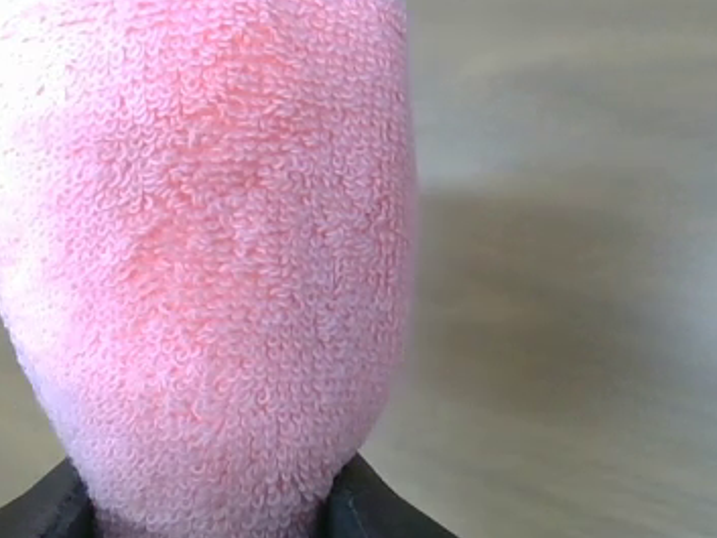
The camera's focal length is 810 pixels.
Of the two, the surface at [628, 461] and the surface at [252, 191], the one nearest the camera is the surface at [252, 191].
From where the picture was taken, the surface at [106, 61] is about 4 inches away.
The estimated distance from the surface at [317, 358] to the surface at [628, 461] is 7 inches.
